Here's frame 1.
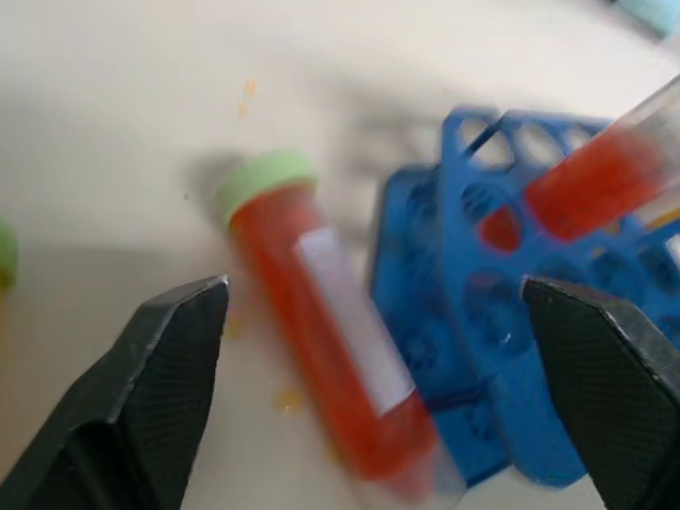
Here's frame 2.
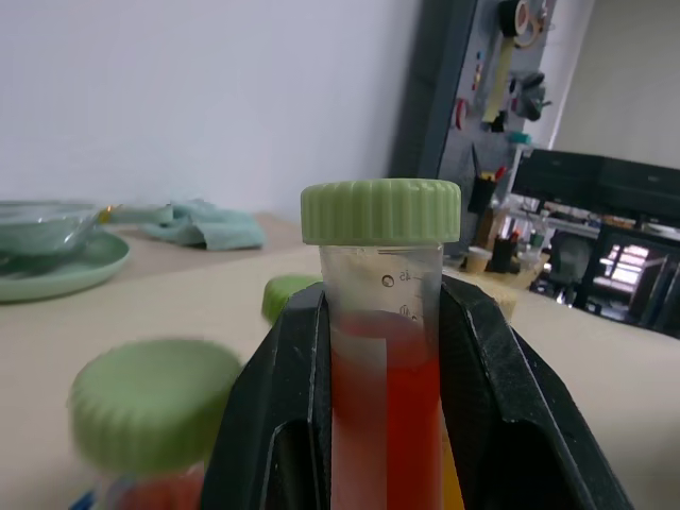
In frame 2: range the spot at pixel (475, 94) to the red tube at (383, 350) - 1.250 m
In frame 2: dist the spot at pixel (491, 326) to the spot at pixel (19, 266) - 0.469 m
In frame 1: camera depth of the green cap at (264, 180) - 0.144 m
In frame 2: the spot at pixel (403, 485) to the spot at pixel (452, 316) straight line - 0.038 m
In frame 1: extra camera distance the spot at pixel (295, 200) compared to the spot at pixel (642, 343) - 0.080 m
